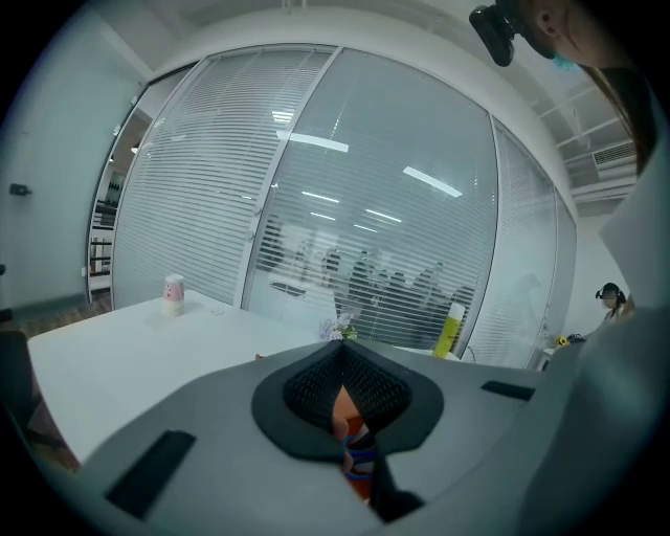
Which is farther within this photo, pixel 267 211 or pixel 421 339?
pixel 421 339

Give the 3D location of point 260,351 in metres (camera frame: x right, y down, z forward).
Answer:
(-0.198, 0.222, 0.356)

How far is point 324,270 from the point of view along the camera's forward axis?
571mm

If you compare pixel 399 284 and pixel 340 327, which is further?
pixel 399 284

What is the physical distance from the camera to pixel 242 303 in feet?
1.780

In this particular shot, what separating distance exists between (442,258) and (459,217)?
0.698 ft

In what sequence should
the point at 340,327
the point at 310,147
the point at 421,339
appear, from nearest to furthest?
the point at 340,327, the point at 310,147, the point at 421,339

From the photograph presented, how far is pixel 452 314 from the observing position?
19.80 inches

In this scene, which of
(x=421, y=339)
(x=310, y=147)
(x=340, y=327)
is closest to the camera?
(x=340, y=327)

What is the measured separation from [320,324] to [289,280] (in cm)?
19.7

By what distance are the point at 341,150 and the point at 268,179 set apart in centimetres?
30.7

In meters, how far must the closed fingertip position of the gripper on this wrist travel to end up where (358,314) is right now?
0.505

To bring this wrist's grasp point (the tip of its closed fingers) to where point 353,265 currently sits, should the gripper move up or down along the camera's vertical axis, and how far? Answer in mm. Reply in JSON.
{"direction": "up", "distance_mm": 55}

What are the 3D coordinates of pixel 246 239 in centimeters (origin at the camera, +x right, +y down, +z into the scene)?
(-32.7, -9.6, 52.3)

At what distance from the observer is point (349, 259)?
574 millimetres

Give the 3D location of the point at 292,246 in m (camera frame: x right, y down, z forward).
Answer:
(-0.160, -0.070, 0.558)

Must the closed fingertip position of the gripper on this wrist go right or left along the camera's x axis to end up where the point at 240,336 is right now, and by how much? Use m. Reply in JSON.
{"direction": "left", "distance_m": 0.280}

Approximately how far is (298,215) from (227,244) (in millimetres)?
296

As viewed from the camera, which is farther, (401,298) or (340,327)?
(401,298)

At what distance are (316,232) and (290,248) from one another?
0.363 ft

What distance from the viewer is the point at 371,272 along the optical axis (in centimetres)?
58.3

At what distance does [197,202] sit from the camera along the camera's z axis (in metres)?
0.505

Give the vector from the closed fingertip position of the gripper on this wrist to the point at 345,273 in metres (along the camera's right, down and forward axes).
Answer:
(0.025, -0.024, 0.467)

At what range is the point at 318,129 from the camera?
0.530 m

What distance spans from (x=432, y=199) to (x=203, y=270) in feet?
3.248

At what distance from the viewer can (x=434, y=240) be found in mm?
591

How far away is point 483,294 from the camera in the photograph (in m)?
0.622
